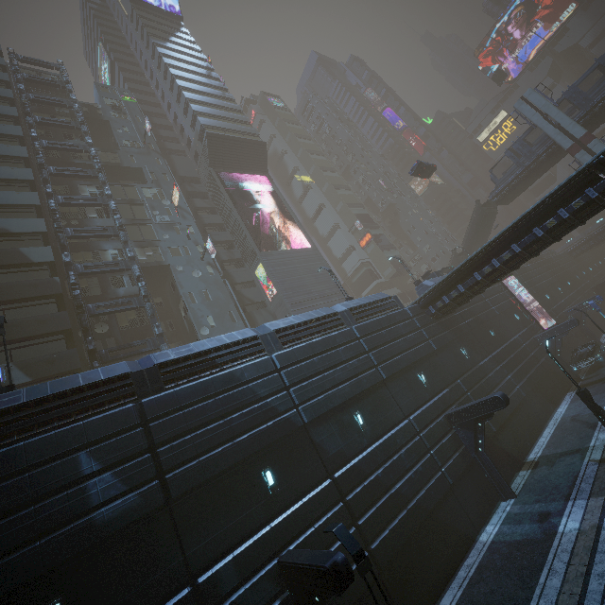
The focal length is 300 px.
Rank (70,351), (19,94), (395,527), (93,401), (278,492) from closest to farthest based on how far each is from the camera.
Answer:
(93,401) < (278,492) < (395,527) < (70,351) < (19,94)

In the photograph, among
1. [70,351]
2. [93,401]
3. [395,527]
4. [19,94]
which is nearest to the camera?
[93,401]

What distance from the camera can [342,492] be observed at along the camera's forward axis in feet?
41.8

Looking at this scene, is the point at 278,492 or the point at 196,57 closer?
the point at 278,492

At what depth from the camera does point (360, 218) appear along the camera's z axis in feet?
208

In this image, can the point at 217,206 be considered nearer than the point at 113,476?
No

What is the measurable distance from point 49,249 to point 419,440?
2863cm

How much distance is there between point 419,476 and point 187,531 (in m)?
10.7

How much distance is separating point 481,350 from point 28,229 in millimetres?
36380

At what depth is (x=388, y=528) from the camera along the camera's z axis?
12750mm

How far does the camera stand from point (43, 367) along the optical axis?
18594 millimetres

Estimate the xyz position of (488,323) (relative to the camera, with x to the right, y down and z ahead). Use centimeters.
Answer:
(1660, 190, 2703)

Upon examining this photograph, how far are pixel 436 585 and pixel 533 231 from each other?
58.9ft

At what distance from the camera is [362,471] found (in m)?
13.6

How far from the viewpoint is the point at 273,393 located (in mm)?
13938

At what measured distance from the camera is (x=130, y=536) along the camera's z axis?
30.6ft

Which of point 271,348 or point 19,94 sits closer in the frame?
point 271,348

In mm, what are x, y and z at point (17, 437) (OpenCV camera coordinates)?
(-9069, 4286, 9625)

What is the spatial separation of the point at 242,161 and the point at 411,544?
4459cm

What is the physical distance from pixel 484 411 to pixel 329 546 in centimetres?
1035

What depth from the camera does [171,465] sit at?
10.6m

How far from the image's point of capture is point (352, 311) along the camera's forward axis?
20.2m

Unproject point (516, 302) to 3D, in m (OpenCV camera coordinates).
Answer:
(22.65, -0.05, 32.00)
